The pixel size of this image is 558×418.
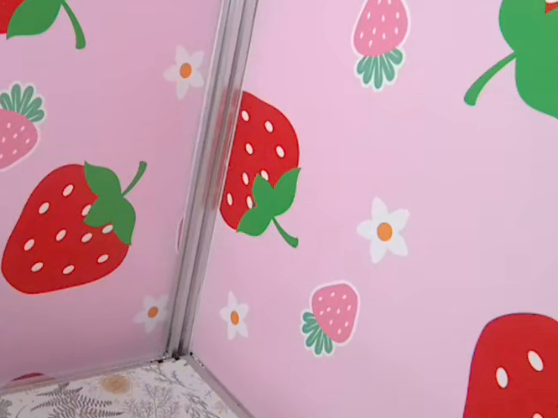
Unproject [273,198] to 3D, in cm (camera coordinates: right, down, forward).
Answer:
(-1.4, -1.2, 73.3)

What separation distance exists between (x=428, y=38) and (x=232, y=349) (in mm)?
447

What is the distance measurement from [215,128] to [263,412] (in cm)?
36.4

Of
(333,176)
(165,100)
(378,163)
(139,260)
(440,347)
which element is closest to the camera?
(440,347)

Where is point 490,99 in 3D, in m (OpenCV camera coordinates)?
(0.176, -0.087, 0.540)

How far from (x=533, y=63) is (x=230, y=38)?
37.1 cm

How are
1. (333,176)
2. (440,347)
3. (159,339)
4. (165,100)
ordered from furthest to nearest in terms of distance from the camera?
(159,339)
(165,100)
(333,176)
(440,347)

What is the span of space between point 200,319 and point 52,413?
0.275 metres

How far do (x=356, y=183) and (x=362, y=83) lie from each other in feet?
0.327

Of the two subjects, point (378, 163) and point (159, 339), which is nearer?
point (378, 163)

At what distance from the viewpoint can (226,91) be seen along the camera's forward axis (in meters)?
0.768

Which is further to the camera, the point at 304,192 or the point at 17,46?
the point at 304,192

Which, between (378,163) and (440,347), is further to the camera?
(378,163)

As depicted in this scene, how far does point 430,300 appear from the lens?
0.580 m

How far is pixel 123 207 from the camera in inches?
29.10

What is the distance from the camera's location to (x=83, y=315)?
0.751 meters

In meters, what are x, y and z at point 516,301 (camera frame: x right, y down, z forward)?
(0.194, 0.076, 0.523)

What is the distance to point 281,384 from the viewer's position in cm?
72.5

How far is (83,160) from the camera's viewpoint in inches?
26.74

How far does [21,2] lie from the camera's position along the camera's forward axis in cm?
57.3

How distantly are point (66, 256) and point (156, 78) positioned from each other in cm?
24.6

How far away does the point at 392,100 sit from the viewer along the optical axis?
0.611m

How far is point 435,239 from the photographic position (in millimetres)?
577
